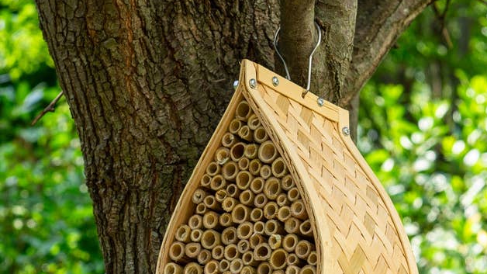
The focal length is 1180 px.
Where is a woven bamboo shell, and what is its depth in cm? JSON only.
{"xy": [347, 268], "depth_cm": 85.3}
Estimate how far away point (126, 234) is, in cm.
101.4
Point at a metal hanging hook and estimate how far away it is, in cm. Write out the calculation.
Location: (309, 57)
Endpoints: (280, 26), (306, 93)
Span in the image = sqrt((306 - 280)**2 + (93 - 26)**2) = 72 px
Actual span ~ 6.0 cm
Distance from the camera = focal length * actual span / span in the image = 1180 * 6.0 / 72 = 98.3 cm
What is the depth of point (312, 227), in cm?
84.0
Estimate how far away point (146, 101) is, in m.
0.99
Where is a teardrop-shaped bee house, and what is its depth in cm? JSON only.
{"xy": [288, 265], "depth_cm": 85.1}
